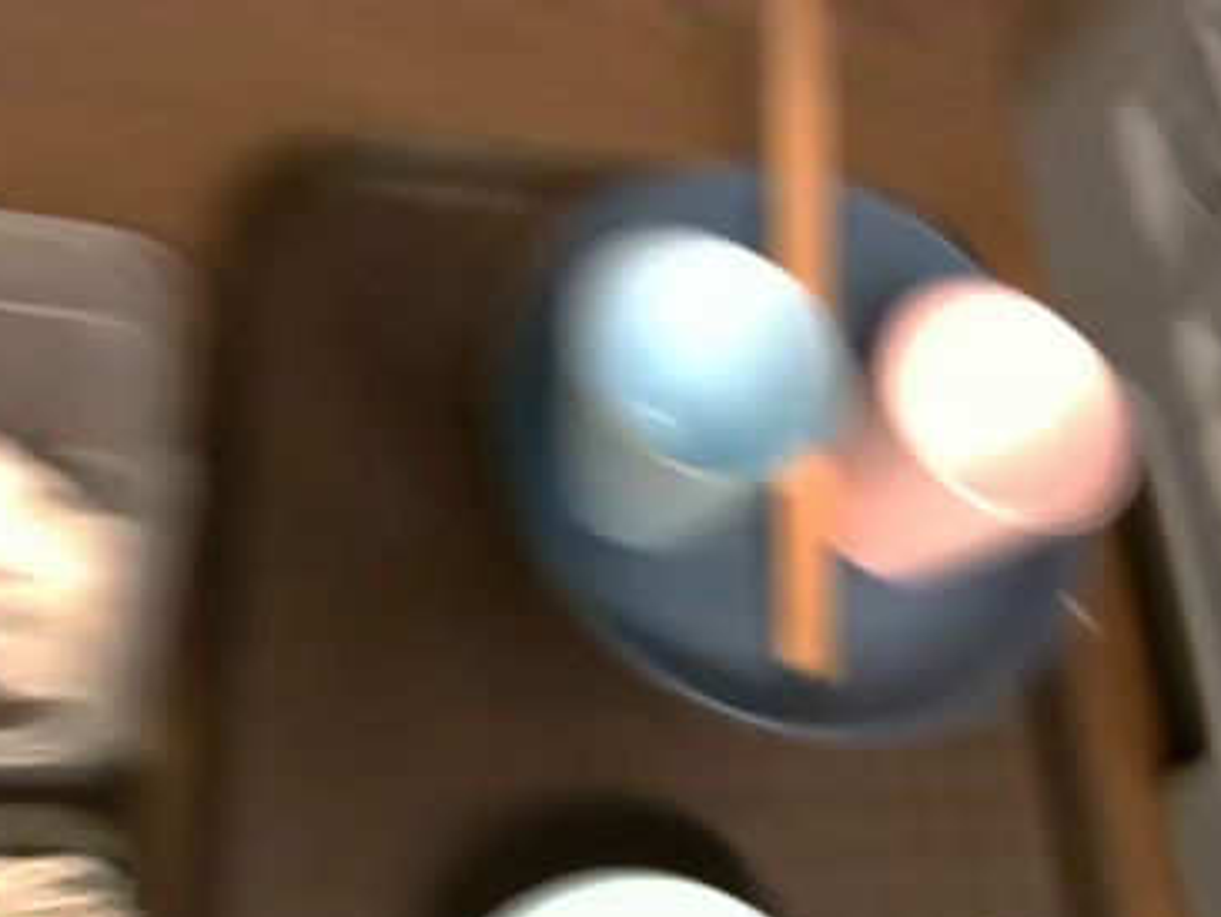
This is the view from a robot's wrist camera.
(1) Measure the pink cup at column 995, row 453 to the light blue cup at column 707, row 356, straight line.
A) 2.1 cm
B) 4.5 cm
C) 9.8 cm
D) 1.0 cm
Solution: C
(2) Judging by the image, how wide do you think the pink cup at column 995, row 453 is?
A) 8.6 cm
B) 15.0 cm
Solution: A
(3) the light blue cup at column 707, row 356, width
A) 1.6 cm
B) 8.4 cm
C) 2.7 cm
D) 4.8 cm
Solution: B
